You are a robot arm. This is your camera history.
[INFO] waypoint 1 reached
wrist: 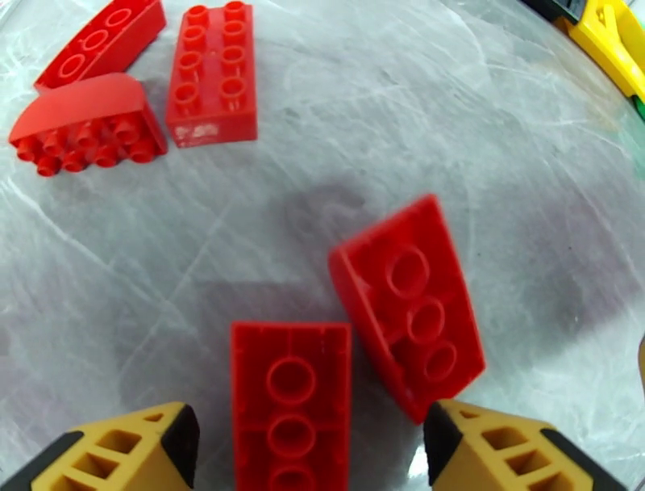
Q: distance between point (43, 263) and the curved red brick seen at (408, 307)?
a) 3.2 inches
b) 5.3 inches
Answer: b
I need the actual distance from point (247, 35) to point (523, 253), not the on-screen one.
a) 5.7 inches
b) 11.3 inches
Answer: a
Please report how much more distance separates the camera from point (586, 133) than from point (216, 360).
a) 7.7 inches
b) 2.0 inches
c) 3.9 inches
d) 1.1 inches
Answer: b
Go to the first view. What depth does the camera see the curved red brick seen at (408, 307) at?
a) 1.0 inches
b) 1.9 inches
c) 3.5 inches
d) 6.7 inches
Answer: c
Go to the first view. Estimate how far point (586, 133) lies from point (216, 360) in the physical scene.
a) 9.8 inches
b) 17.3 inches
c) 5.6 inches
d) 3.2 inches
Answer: a
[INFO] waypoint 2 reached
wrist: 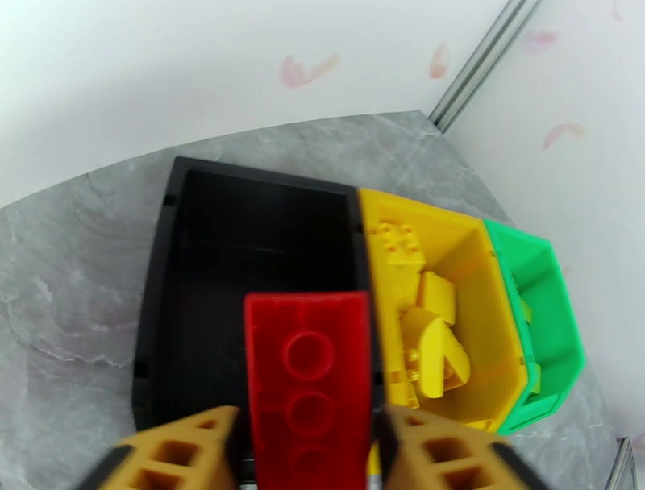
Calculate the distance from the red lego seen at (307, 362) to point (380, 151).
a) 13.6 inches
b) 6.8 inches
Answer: a
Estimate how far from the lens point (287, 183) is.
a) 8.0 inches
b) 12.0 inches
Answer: a
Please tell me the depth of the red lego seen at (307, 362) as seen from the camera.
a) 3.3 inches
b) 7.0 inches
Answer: a
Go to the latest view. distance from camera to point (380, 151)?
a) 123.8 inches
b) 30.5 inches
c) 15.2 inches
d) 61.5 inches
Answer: c
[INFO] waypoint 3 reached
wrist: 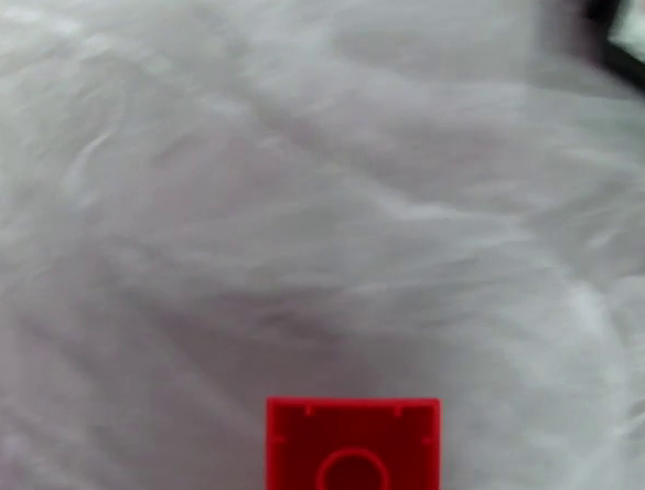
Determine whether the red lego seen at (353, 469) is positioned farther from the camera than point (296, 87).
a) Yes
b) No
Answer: b
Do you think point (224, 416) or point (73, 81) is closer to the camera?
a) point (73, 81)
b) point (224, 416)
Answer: b
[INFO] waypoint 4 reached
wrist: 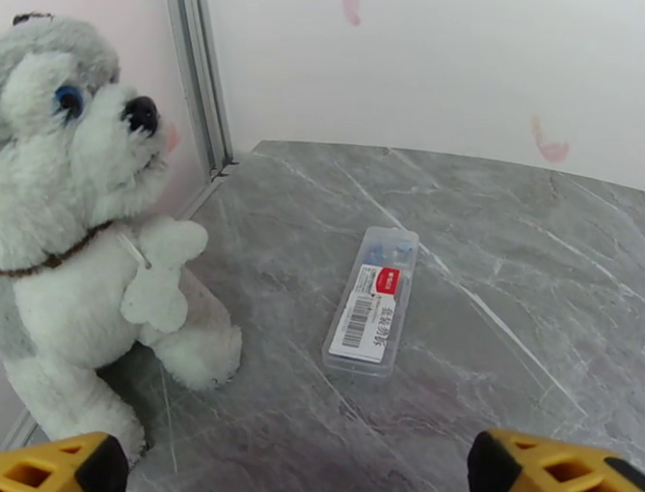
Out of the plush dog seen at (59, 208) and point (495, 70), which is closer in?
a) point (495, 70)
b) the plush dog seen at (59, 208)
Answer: b
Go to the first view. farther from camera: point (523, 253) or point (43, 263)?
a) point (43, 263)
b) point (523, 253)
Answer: b
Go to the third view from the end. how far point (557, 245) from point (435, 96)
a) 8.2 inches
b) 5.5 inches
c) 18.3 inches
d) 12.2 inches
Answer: d
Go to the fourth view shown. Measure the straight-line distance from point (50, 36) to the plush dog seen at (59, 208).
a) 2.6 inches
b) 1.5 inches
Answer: a
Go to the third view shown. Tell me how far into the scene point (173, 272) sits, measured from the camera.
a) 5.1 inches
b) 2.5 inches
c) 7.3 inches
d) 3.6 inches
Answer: a
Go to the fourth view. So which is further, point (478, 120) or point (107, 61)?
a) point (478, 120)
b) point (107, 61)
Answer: a
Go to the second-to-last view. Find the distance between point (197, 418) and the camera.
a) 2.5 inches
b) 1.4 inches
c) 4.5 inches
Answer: c
